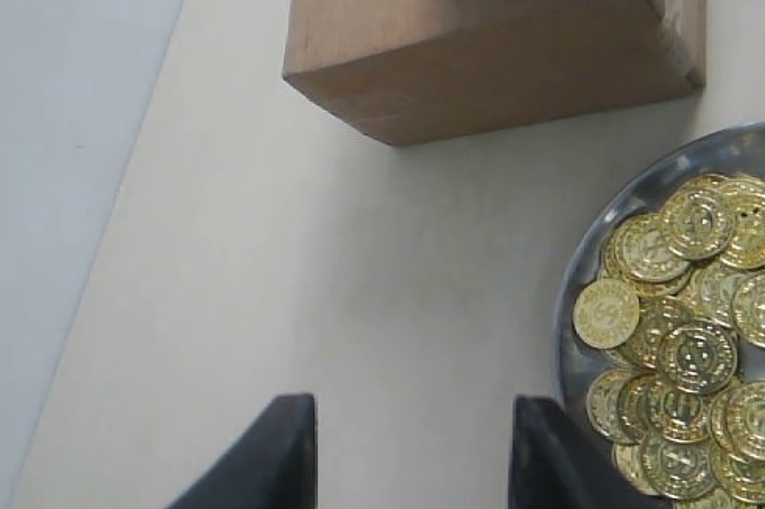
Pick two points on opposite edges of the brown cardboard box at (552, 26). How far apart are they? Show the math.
Actual size ≈ 21.0 cm
Opposite edges: (290, 26), (703, 26)
Size in pixels = 703 − 290 = 413 px
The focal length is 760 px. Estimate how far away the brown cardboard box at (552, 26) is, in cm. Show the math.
Distance from the camera = focal length × actual size ÷ size in pixels = 760 × 21.0 ÷ 413 = 38.6 cm
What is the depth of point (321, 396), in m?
0.477
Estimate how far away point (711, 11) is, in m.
0.392
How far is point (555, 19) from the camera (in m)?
0.329
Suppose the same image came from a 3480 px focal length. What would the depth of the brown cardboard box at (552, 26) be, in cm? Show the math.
Distance from the camera = focal length × actual size ÷ size in pixels = 3480 × 21.0 ÷ 413 = 176.9 cm
